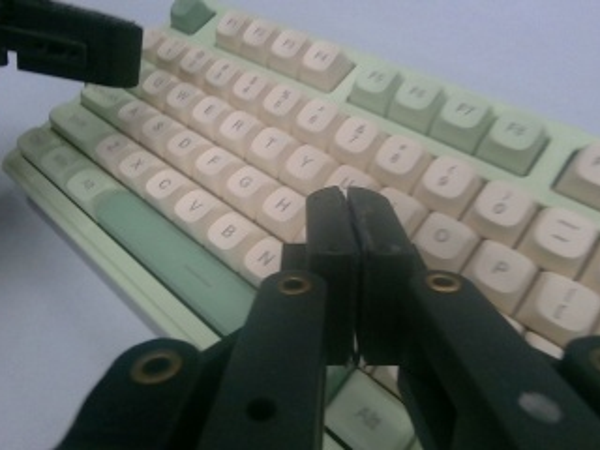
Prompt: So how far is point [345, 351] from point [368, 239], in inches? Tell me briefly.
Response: distance from point [345, 351] to point [368, 239] is roughly 0.9 in

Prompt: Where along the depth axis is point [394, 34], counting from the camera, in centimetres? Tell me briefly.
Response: In this image, the depth of point [394, 34] is roughly 23.5 cm.

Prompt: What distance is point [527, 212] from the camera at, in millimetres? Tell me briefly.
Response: Point [527, 212] is at a depth of 122 mm.

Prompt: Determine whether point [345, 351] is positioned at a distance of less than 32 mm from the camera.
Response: Nope.

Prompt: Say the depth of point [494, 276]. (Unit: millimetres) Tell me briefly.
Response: From where the picture was taken, point [494, 276] is about 116 mm away.

